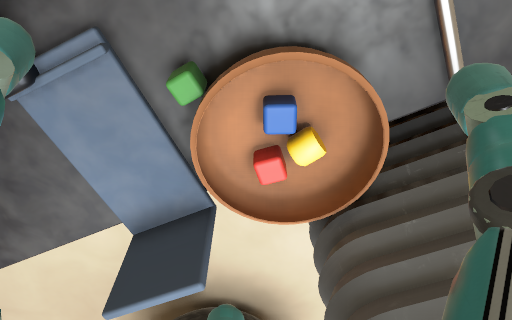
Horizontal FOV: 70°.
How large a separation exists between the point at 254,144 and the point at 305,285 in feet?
5.416

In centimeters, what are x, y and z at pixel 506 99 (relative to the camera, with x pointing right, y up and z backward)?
(6.3, 1.5, -9.2)

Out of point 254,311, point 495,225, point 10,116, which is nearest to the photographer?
point 495,225

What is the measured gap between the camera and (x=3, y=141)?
16.55 inches

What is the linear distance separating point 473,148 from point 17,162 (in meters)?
0.482

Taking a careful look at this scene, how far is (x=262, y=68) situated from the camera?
370 mm

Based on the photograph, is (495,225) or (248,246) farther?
(248,246)

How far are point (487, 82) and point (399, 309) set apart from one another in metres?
0.271

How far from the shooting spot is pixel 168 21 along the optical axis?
1.149 feet

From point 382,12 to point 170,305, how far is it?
6.493 ft

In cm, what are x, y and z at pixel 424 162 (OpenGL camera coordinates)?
(20.7, -0.3, -45.3)

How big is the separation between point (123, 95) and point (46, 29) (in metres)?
0.092

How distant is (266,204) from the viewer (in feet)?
1.462

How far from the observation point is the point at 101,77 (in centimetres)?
36.7

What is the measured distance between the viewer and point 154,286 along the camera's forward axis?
15.01 inches

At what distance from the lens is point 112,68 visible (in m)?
0.362

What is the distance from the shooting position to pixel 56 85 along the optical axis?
0.372 meters

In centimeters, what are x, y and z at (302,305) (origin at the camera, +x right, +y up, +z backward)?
(25.1, -78.7, -199.2)

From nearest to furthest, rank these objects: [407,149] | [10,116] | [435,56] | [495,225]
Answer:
[495,225], [435,56], [10,116], [407,149]

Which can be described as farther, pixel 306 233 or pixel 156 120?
pixel 306 233

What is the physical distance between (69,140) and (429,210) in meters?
0.399

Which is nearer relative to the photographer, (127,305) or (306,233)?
(127,305)

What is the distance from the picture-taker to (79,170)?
42.7 cm
